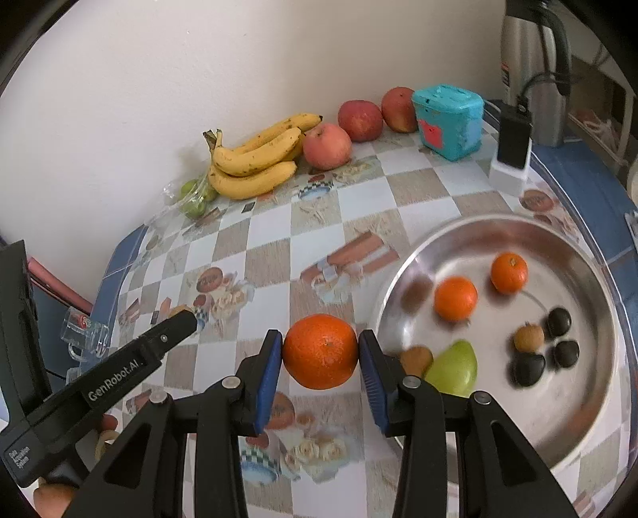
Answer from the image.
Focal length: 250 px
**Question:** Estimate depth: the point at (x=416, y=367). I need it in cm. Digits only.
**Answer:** 16.0

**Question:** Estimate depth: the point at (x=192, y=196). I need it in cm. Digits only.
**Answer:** 37.9

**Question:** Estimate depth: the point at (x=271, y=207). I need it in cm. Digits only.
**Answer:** 34.3

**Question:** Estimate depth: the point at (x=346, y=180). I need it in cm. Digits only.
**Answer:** 31.4

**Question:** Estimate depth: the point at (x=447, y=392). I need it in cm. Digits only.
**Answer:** 13.1

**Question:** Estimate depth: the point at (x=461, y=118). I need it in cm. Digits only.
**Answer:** 20.7

